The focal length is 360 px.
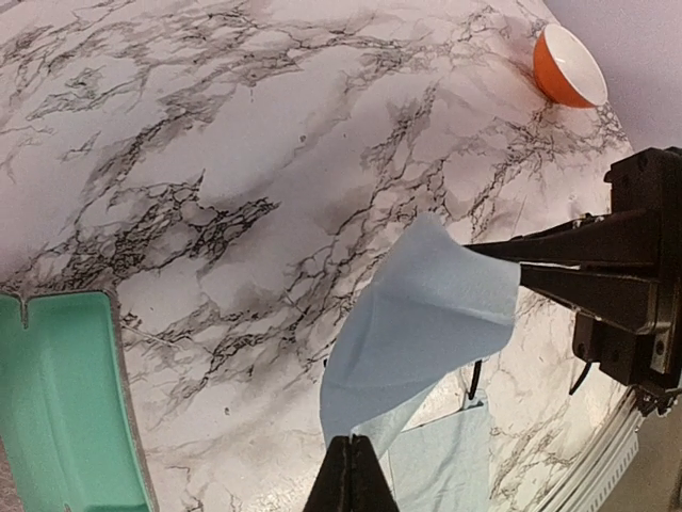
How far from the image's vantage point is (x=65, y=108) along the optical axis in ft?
0.654

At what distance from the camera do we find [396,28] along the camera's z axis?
306mm

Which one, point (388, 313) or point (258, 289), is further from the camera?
point (258, 289)

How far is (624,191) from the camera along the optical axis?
12.9cm

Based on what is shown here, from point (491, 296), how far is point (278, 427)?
172 mm

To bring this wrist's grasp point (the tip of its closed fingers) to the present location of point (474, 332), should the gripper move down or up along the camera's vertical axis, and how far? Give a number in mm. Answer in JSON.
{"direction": "up", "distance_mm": 30}

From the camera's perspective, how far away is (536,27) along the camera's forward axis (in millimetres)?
399

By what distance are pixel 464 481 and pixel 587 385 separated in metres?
0.189

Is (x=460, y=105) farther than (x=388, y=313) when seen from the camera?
Yes

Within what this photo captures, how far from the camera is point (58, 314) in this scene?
18.1 centimetres

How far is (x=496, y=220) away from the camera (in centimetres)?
30.6

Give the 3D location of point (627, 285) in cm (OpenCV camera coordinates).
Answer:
(10.3, 0.8, 10.5)

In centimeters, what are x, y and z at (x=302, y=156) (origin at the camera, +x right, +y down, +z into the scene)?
(-3.3, -7.9, 25.6)

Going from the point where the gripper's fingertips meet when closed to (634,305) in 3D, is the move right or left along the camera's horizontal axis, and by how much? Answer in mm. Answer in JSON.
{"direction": "right", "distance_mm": 104}

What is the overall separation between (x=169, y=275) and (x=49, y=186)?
11.8 centimetres

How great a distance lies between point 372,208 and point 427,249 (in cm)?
13.3

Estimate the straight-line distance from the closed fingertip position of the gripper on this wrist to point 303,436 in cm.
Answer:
15.3

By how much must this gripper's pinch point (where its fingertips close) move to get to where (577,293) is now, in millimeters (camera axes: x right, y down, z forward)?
(90, -41, 30)

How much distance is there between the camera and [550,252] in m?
0.128

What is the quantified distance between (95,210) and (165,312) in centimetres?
8.7

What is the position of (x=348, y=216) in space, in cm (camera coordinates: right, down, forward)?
(0.1, -3.5, 26.0)

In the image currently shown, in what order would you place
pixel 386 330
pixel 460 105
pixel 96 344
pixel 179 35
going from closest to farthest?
pixel 386 330, pixel 96 344, pixel 179 35, pixel 460 105

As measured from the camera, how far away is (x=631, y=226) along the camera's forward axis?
10.5cm

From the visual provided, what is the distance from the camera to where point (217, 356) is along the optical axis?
0.715ft

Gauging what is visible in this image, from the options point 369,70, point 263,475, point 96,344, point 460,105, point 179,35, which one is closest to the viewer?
point 96,344

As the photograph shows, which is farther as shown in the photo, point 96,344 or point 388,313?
point 96,344

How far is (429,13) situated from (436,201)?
9.06 inches
